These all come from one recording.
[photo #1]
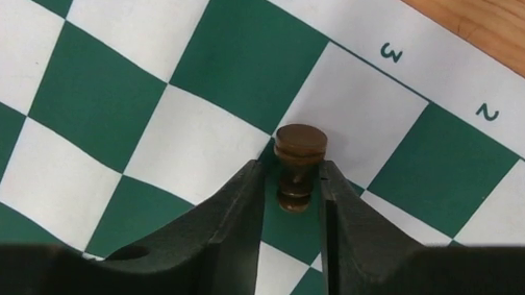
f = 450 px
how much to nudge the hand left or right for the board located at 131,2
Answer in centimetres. Left by 4.8 centimeters
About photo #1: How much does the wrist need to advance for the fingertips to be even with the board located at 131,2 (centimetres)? About 3.1 centimeters
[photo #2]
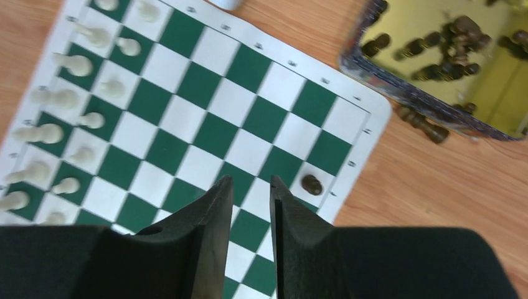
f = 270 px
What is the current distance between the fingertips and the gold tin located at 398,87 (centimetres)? About 16.6 centimeters
